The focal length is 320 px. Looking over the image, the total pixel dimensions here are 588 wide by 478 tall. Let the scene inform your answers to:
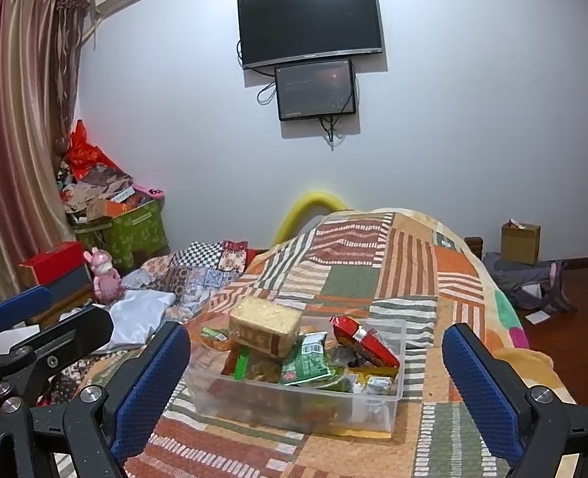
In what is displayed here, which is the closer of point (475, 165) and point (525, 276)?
point (525, 276)

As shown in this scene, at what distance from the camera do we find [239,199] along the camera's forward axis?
6.156 feet

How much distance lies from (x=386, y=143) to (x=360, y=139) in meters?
0.136

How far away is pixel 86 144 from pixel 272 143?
1392 mm

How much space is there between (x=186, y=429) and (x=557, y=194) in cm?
207.5

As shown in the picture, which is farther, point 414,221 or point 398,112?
point 398,112

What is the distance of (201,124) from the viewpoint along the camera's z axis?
1.767 meters

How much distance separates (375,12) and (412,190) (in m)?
0.982

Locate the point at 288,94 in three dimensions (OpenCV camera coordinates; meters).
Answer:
(-0.034, -0.738, 1.536)

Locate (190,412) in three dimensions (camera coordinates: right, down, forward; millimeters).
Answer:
(-143, 231, 373)

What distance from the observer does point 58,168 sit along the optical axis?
173.6 centimetres

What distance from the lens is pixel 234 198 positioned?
188.0cm

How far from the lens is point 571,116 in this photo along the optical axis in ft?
4.098

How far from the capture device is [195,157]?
1.842 m

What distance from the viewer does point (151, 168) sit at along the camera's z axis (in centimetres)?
193.1

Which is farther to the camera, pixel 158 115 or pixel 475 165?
pixel 158 115

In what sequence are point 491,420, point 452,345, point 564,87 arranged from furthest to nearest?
point 564,87, point 452,345, point 491,420

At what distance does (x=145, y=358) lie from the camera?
8.8 centimetres

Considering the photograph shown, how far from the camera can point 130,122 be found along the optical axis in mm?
1853

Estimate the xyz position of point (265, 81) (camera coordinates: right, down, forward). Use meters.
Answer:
(-0.163, -0.854, 1.610)

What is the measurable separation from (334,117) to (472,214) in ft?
3.070

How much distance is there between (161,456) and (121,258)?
1538 mm

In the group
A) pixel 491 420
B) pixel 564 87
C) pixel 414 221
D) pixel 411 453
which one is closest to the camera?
pixel 491 420
